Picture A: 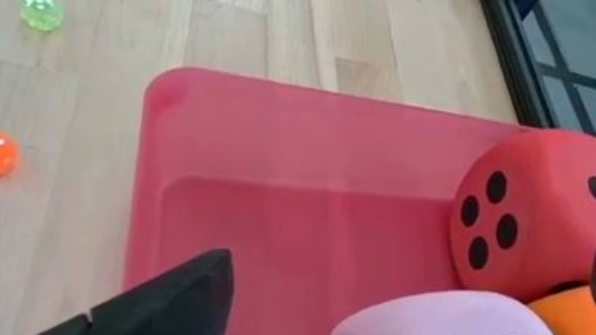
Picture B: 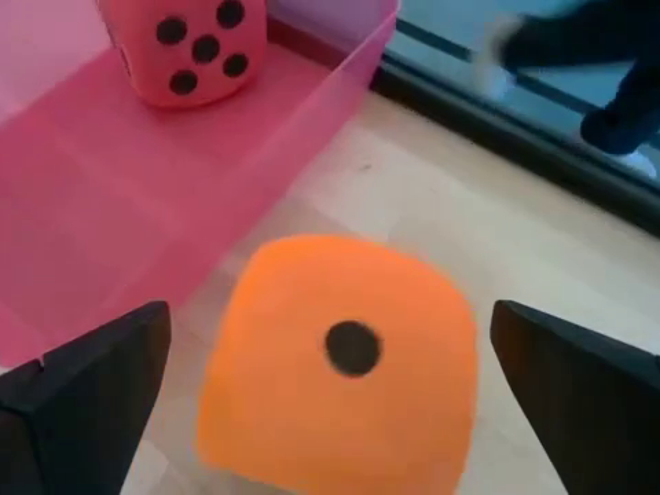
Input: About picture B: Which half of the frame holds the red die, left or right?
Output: left
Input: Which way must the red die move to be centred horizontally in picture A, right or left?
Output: left
